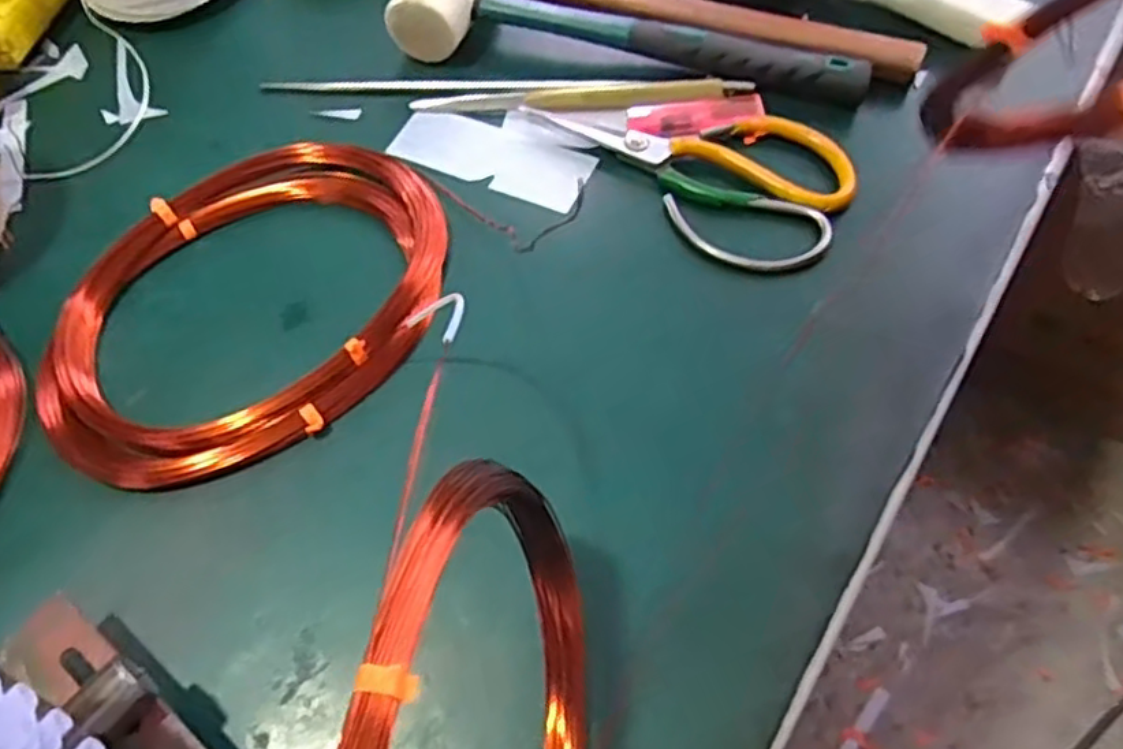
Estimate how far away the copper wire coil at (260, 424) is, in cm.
43.7
